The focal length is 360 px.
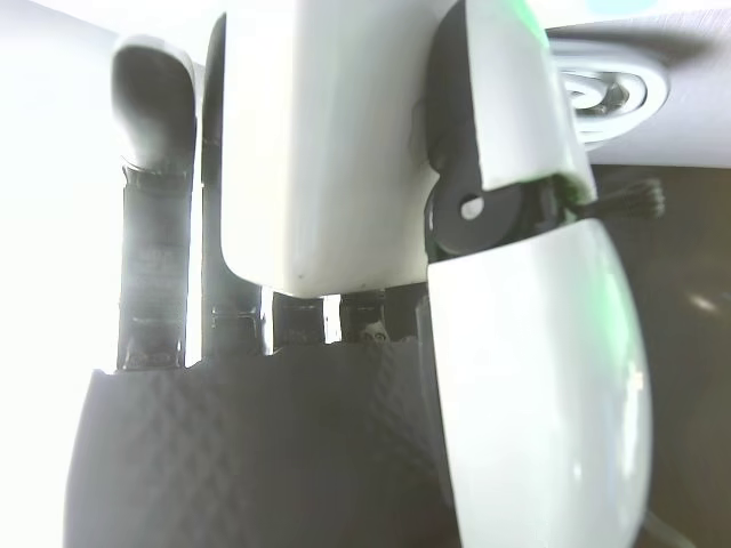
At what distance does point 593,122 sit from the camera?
20.6 centimetres
